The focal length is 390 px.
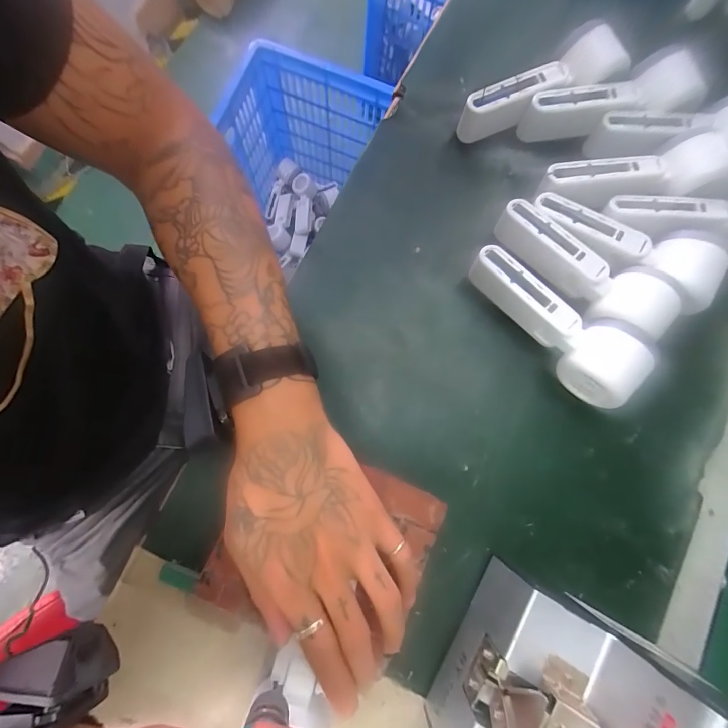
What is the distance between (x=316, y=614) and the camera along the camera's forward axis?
0.749ft

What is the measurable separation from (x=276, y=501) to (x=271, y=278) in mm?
150

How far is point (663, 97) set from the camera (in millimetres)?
342

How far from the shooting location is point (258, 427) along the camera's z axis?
24.5 centimetres

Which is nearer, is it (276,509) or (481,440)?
(276,509)

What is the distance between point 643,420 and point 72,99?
47.4 centimetres

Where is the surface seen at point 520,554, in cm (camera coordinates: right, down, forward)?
(12.9, 15.8, 31.8)

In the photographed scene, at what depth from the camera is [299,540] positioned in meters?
0.231

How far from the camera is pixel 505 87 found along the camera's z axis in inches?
13.78

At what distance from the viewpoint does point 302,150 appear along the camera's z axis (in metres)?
0.982

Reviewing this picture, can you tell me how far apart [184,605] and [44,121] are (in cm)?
34.4

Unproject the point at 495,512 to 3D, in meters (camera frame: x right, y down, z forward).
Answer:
(0.111, 0.125, 0.325)

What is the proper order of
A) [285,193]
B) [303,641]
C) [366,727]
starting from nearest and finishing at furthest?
[303,641] → [366,727] → [285,193]

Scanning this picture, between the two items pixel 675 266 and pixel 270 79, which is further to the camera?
pixel 270 79

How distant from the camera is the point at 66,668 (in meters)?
0.191

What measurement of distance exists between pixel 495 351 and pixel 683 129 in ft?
0.841

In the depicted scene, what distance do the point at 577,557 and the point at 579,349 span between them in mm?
174

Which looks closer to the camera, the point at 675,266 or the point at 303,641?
the point at 303,641

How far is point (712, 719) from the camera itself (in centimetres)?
17.5

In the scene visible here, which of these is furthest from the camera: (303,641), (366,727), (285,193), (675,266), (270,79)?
(285,193)

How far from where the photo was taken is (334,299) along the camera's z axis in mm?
352

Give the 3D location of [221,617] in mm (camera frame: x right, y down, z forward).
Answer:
(-112, 199, 303)

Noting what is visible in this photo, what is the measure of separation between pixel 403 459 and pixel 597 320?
20.0cm
